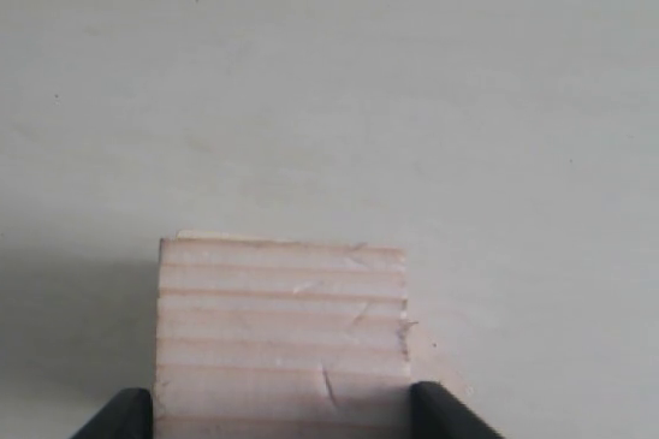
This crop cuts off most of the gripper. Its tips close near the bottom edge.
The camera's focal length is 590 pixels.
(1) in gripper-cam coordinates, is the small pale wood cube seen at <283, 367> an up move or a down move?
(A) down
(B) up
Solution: (B)
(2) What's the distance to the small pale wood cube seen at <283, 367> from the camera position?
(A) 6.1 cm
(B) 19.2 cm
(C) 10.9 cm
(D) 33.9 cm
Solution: (C)
